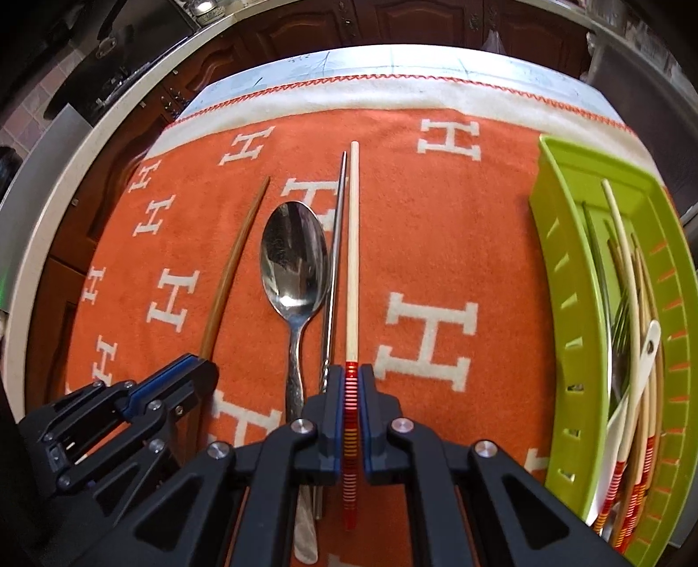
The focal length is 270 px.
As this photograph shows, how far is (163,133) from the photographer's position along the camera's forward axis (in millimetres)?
298

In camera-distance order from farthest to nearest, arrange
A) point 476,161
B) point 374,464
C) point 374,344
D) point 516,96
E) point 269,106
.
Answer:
point 269,106 > point 516,96 > point 476,161 > point 374,344 > point 374,464

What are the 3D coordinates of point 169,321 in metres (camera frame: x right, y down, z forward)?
(-0.128, 0.025, 0.162)

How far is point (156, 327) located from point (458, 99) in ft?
1.020

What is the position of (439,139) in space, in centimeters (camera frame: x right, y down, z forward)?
(6.6, -10.7, 17.2)

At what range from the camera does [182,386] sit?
0.372ft

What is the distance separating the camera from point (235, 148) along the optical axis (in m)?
0.218

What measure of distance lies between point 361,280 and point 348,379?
54 mm

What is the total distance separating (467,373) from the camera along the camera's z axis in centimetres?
11.6

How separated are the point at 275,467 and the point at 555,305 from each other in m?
0.145

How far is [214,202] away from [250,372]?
0.140 m

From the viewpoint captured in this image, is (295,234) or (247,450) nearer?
(247,450)

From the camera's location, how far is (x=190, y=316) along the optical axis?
0.160 m

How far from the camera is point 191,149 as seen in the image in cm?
24.4

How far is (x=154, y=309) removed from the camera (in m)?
0.170

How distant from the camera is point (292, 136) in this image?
0.204 metres

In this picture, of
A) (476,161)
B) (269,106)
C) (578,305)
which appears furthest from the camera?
(269,106)

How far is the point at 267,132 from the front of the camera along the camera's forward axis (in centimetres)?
21.5

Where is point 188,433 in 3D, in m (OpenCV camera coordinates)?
(-0.102, 0.092, 0.130)

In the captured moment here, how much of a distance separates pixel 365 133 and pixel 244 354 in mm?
176

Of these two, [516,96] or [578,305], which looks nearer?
[578,305]

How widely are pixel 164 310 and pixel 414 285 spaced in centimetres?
17.3
